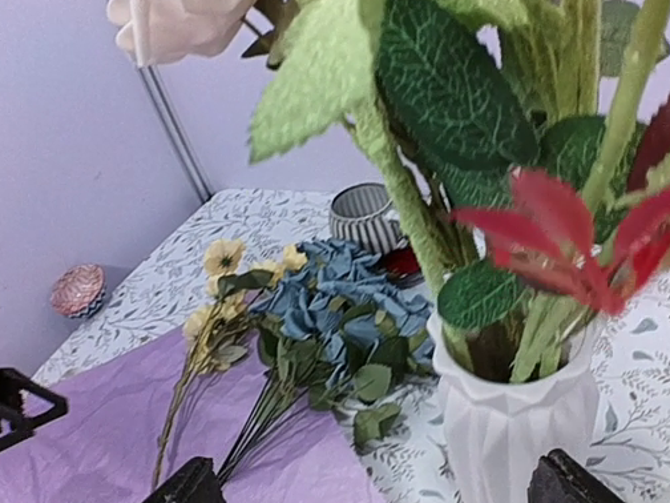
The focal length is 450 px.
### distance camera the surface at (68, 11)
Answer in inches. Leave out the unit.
26.4

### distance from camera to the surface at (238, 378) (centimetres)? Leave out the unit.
51.4

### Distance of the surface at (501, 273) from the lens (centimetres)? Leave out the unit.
11.5

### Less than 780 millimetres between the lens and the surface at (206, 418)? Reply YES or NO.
YES

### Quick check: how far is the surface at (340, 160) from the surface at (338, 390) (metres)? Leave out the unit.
0.423

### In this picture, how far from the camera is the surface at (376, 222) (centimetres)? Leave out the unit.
54.7

